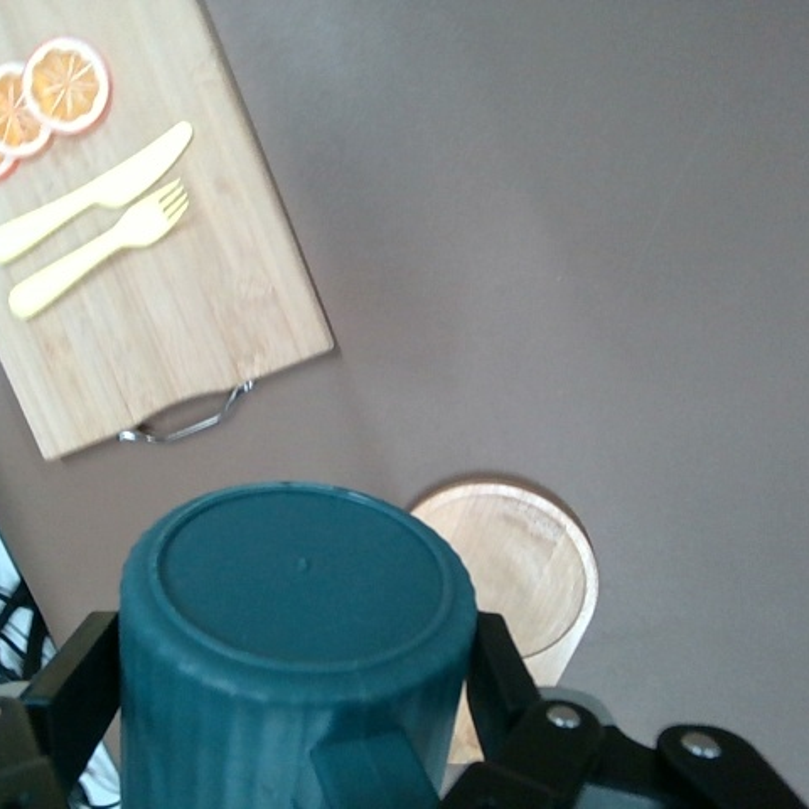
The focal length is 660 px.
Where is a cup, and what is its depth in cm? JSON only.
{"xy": [299, 616], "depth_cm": 12.2}
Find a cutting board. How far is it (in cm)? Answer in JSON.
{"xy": [201, 312], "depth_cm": 43.5}
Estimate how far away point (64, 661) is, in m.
0.127
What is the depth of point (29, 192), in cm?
44.3
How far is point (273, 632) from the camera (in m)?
0.117
